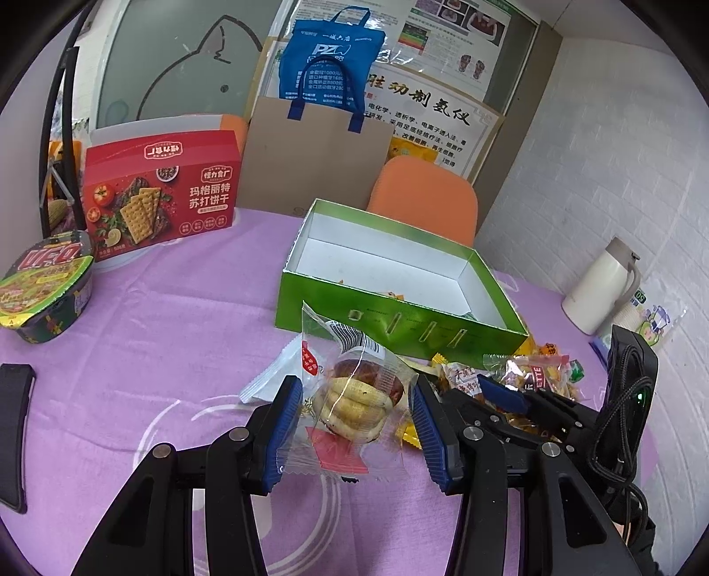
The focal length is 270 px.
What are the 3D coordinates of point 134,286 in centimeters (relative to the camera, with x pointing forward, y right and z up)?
(23.7, -25.4, 2.9)

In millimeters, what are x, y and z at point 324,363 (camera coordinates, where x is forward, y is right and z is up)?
(118, -14, -23)

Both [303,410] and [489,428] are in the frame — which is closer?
[303,410]

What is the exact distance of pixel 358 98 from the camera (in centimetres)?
65.1

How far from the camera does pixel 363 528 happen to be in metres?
0.147

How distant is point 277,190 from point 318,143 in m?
0.188

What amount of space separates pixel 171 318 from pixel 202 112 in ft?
3.421

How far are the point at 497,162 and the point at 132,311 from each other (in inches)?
50.79

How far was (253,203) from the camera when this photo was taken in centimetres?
75.0

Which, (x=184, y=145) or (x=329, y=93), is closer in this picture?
(x=184, y=145)

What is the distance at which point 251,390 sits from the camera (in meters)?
0.179

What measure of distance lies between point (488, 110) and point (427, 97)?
262 mm

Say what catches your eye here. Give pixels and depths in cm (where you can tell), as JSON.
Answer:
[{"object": "red cracker box", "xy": [162, 199], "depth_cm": 26.9}, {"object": "clear pastry packet", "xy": [355, 401]}, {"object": "open green box", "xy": [399, 323], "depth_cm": 25.9}, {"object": "white kettle", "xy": [603, 287]}, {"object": "black phone", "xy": [13, 434]}, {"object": "noodle bowl", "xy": [44, 287]}]

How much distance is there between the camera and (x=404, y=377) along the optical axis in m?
0.115

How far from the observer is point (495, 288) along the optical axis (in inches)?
13.99

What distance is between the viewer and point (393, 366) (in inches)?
4.49

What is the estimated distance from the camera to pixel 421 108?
0.802 metres

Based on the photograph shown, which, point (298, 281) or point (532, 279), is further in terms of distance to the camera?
point (532, 279)
